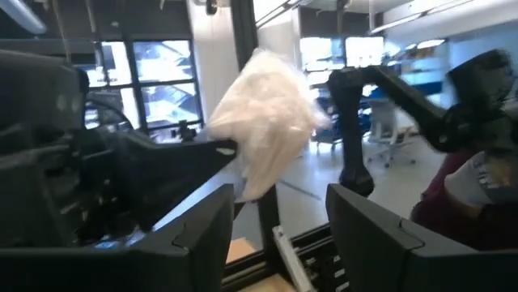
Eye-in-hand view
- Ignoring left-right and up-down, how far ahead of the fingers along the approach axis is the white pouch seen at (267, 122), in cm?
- About 4.5 cm.
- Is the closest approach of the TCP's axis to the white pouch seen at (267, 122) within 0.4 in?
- No.
